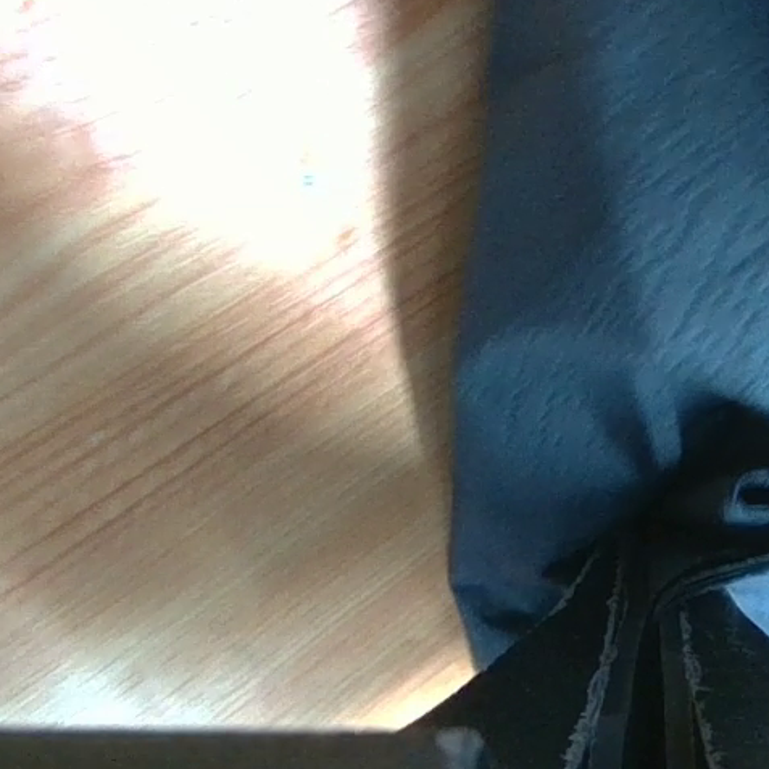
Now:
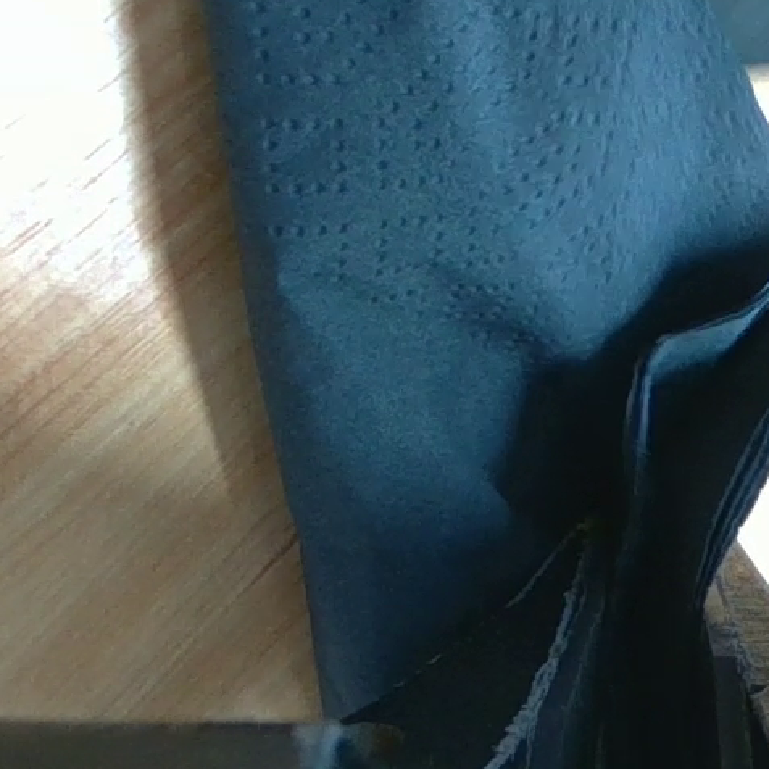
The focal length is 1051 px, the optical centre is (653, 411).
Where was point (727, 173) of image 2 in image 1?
moved
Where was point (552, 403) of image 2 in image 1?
moved
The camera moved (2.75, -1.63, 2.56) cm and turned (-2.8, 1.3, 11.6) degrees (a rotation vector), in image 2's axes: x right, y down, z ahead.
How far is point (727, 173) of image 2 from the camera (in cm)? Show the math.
In image 1: it moved, so can't triangulate
Depth by eye ≈ 10.8 cm
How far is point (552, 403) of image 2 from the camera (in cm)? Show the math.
In image 1: it moved, so can't triangulate
Depth by eye ≈ 11.5 cm
